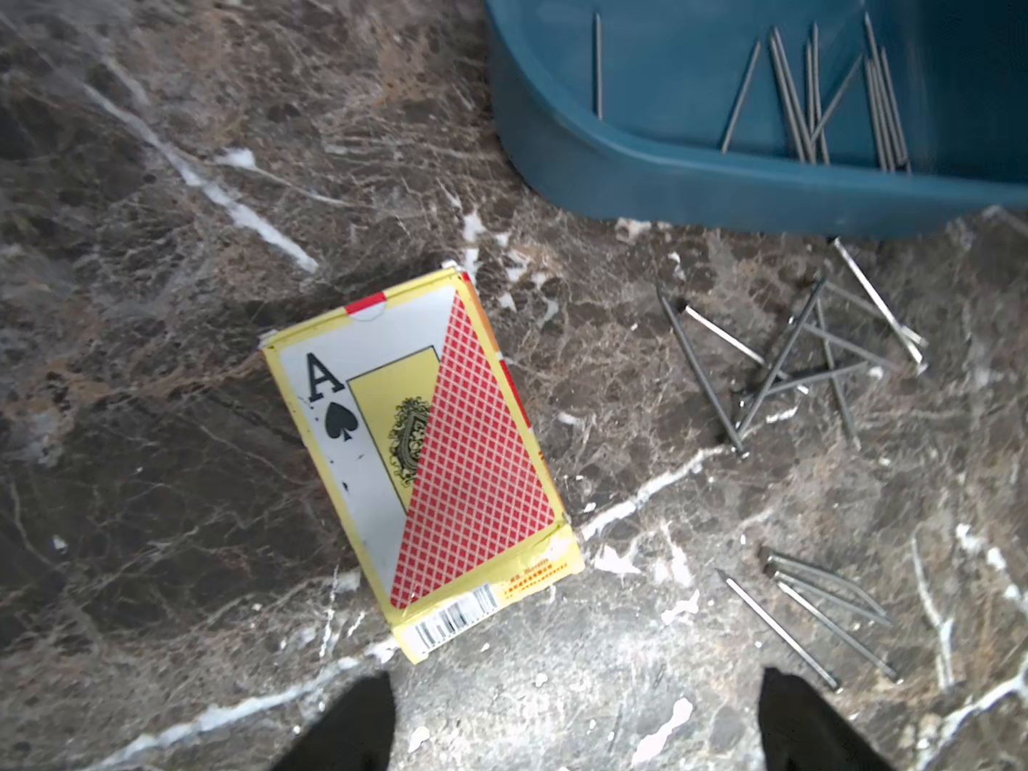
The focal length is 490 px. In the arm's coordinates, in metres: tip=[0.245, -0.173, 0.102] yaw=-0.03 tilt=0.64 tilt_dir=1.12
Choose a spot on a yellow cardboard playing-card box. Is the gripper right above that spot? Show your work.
Yellow cardboard playing-card box: pixel (391, 374)
Where the gripper would land: (517, 605)
Error right in the image ≈ -0.041 m
Error up in the image ≈ 0.072 m
Image right, in the arm's axes = (cos(yaw), sin(yaw)) = (cos(-0.03), sin(-0.03)) = (1.000, -0.030)
Image up, in the arm's axes = (-sin(yaw), cos(yaw)) = (0.030, 1.000)
Move = error right * image right + error up * image up = -0.041 * (1.000, -0.030) + 0.072 * (0.030, 1.000) = (-0.039, 0.073) m
Target = tip + move = (0.245, -0.173) + (-0.039, 0.073) = (0.206, -0.100) m
Distance to move = sqrt((-0.039)^2 + 0.073^2) = 0.083 m
Lined up (within 0.02 m)? 0.083 >= 0.02, so no
